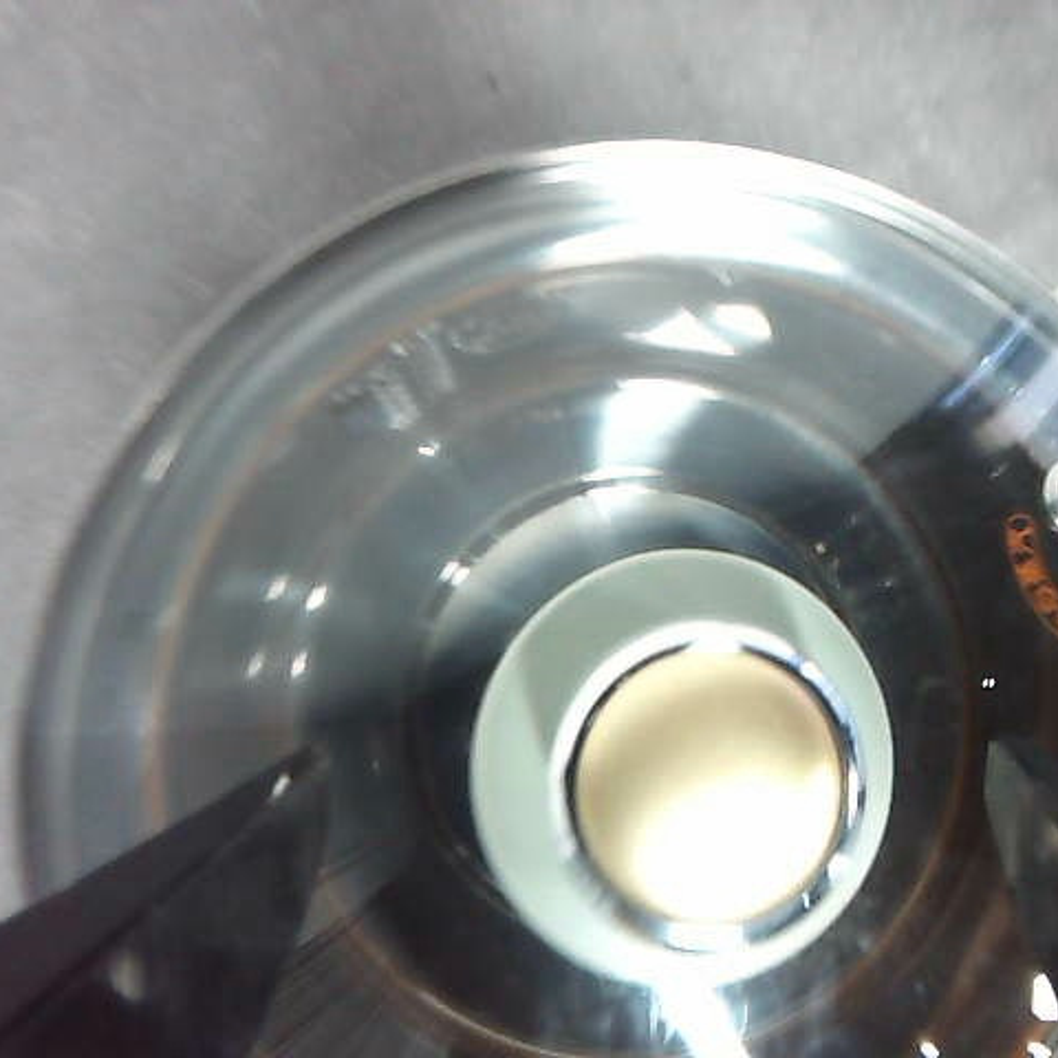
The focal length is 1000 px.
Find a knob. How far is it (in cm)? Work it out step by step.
Position in the image: (686, 763)
Edge pixels: (593, 865), (826, 710)
Span in the image = √((826 − 593)² + (865 − 710)²) = 280 px
Actual span ≈ 4.0 cm
Depth = focal length × actual span / span in the image = 1000 × 4.0 / 280 = 14.3 cm
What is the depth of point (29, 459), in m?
0.33
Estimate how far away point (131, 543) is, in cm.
19.5
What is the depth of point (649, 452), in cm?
29.7
